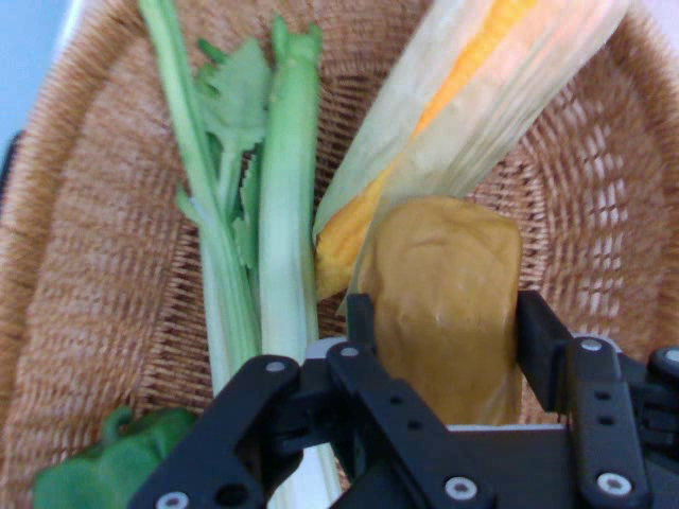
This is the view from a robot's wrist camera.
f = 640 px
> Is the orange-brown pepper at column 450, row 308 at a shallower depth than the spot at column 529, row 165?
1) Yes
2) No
1)
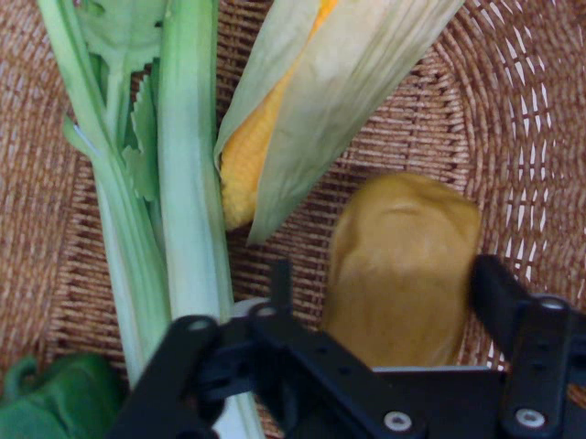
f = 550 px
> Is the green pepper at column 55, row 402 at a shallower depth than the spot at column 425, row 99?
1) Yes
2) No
1)
